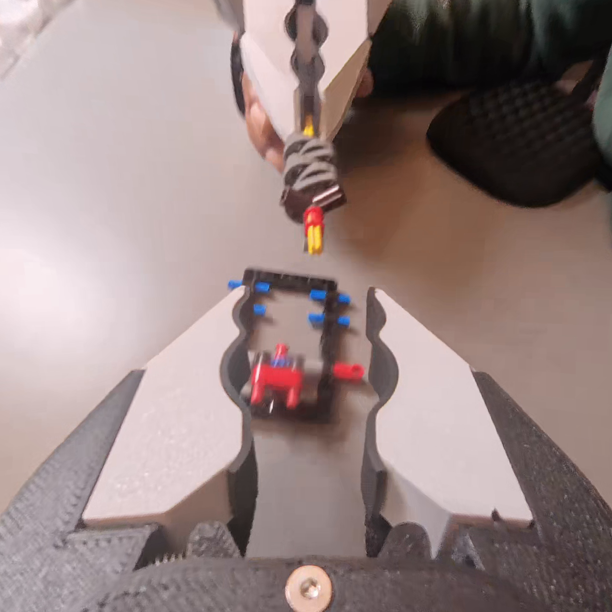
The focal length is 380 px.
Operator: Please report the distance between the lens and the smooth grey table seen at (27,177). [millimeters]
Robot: approximately 264 millimeters
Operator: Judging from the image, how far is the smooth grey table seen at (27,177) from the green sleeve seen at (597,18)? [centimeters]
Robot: approximately 46.8 centimeters
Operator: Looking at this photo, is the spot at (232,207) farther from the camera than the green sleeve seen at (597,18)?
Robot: no
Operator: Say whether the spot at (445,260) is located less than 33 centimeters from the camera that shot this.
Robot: yes
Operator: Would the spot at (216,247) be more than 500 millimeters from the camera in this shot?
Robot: no
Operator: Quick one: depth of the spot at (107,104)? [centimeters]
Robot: approximately 31.8 centimeters
